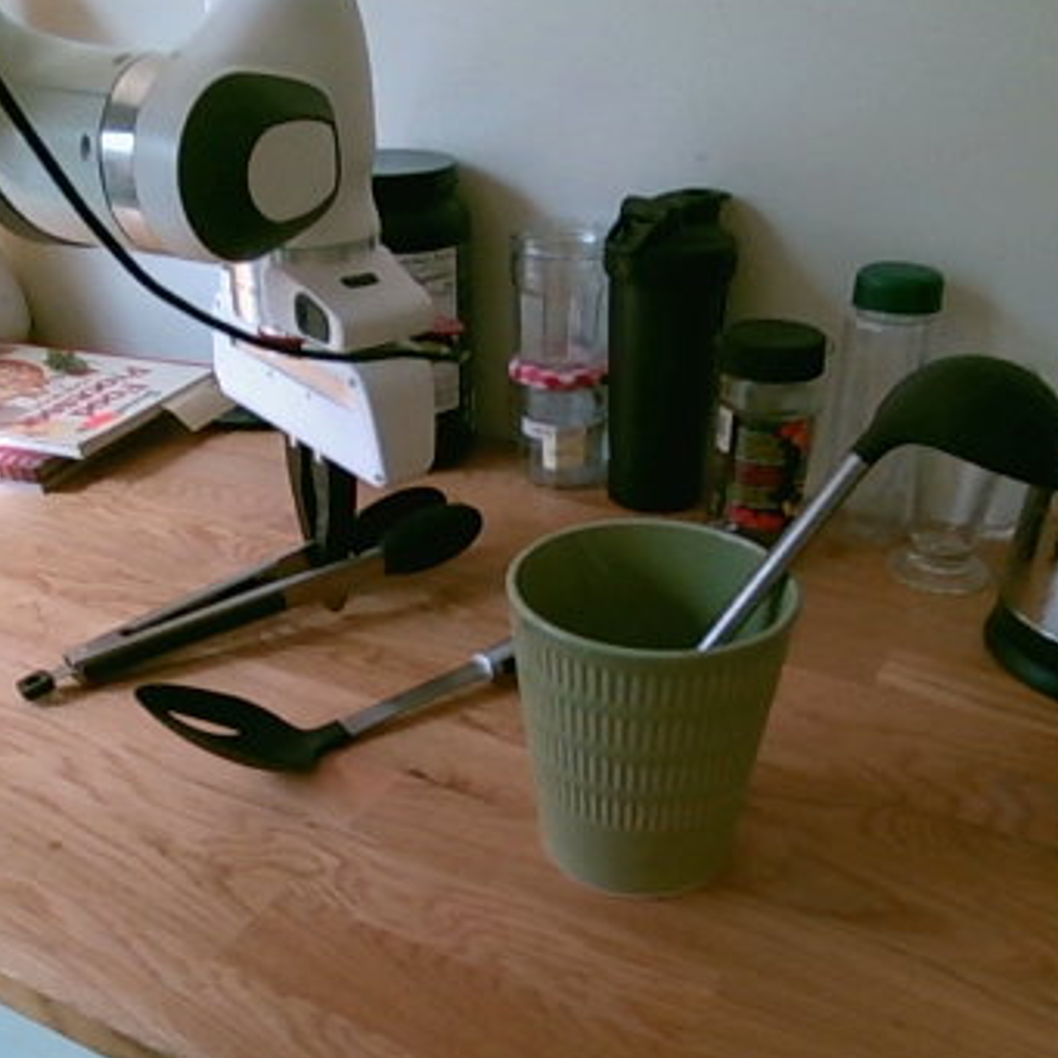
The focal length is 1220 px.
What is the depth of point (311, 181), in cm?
59.5
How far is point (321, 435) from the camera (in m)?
0.72
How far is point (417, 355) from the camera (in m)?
0.67
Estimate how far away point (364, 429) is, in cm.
66.5
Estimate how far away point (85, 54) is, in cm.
57.7
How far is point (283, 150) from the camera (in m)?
0.57
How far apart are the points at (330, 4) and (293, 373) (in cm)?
20.1
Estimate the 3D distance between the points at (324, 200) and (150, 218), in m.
0.09
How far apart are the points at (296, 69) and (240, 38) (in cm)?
3.1
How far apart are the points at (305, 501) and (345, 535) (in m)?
0.03
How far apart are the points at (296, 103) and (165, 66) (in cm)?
6.0
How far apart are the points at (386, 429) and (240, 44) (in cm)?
19.7
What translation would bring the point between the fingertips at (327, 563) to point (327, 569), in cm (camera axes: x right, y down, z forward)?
0.2, 0.5, -1.4
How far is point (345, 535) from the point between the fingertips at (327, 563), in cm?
3.2
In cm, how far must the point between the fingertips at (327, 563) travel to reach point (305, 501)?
4.8
